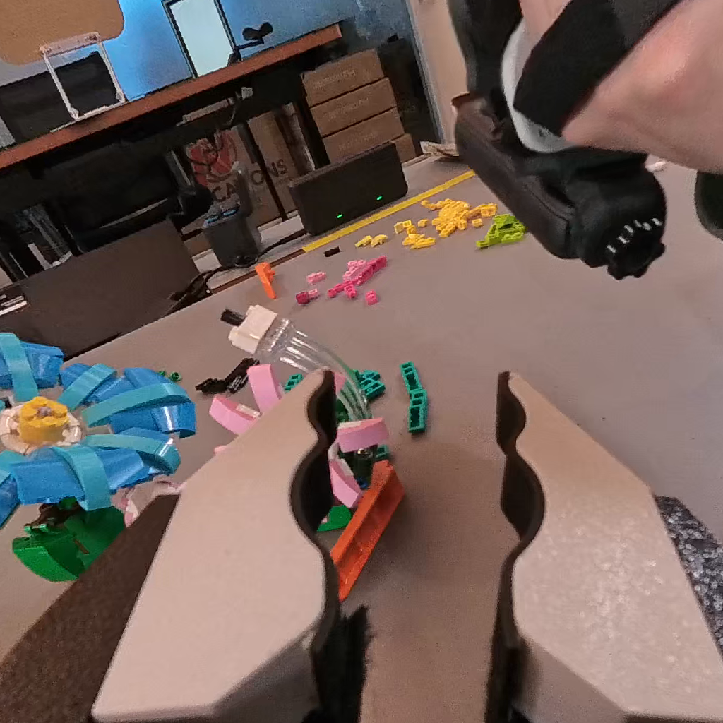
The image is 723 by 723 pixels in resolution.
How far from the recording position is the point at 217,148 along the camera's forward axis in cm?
358.1

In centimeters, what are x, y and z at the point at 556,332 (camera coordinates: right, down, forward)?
(11.2, -1.3, 31.3)

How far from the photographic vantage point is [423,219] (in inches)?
23.07

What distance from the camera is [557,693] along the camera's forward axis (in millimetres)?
62

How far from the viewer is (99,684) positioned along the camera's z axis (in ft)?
0.209

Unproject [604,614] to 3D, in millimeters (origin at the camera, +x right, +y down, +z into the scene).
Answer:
(32, 33, 67)

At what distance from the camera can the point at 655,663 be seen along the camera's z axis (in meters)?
0.060

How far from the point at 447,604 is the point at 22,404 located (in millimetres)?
181

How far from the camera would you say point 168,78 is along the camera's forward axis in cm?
375.1

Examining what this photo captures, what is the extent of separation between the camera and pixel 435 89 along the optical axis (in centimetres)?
420.1

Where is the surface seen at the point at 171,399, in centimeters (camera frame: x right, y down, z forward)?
(-7.8, 2.0, 25.0)

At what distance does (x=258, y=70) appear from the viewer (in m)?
1.773

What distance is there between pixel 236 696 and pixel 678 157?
0.173m

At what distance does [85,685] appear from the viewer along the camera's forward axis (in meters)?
0.064
